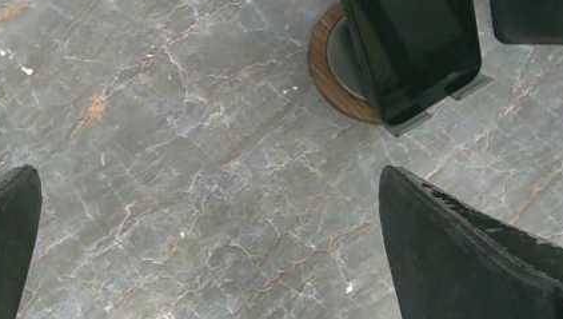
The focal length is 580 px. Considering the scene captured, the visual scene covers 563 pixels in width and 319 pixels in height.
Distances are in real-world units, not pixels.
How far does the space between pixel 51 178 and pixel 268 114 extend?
14.9cm

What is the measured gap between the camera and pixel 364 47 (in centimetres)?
30.7

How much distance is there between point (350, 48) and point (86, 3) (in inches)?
7.46

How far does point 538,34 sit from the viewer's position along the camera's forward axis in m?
0.404

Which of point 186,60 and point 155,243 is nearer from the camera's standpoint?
point 155,243

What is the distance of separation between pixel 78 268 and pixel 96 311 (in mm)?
29

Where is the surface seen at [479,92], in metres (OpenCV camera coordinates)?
(0.130, -0.045, 0.397)

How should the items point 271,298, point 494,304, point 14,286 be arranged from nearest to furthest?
point 494,304 < point 14,286 < point 271,298

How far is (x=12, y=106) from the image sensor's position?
1.231 ft

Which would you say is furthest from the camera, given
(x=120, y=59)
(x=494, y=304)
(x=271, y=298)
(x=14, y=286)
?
(x=120, y=59)

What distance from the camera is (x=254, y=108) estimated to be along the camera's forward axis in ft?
1.262

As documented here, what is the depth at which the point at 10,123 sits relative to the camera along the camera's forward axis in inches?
14.65

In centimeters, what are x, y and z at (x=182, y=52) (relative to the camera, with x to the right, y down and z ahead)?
(-6.9, -7.4, 39.1)

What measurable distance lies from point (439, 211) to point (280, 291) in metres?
0.257

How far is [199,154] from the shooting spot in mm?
376

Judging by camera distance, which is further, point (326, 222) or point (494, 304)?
point (326, 222)

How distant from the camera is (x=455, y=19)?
0.324m

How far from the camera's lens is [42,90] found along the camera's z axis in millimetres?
379

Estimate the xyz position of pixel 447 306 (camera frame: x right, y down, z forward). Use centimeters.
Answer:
(3.0, 2.6, 11.1)

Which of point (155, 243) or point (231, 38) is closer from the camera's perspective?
point (155, 243)

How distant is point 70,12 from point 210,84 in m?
0.116

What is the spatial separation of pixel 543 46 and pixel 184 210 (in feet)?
0.875

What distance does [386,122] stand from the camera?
1.128 ft
